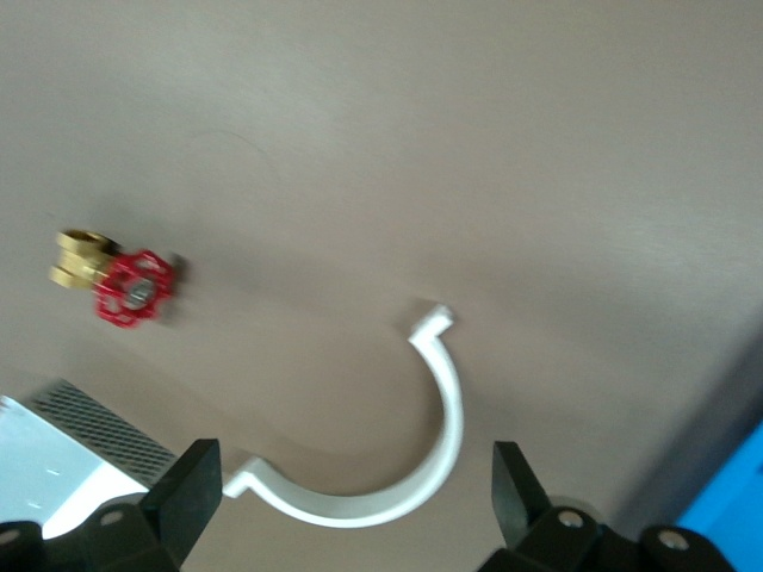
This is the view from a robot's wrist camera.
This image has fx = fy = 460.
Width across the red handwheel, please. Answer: approximately 0.040 metres
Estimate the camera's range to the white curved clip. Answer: approximately 0.316 metres
